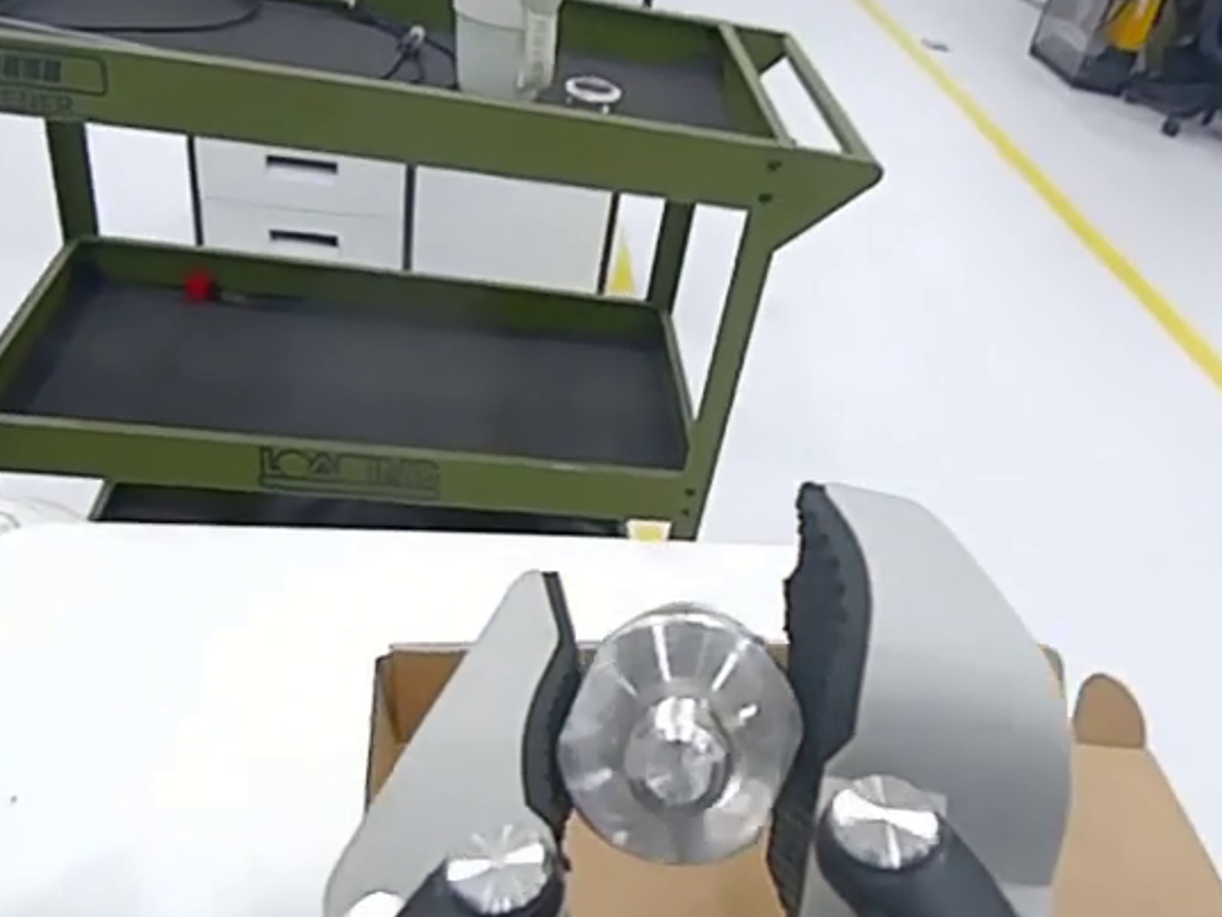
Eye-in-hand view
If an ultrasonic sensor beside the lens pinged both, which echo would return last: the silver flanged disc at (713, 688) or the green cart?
the green cart
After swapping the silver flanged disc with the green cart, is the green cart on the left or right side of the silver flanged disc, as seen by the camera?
right
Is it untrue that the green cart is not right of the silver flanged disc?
no
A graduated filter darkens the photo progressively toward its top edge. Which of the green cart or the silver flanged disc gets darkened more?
the green cart
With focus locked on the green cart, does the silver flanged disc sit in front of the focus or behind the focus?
in front of the focus
